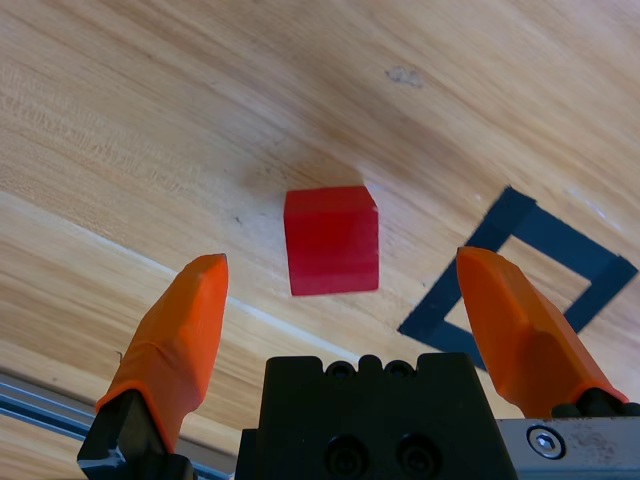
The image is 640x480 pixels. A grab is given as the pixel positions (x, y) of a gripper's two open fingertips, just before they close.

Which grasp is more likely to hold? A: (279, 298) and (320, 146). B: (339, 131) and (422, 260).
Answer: A

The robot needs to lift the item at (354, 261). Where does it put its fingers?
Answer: [[268, 235], [391, 225]]

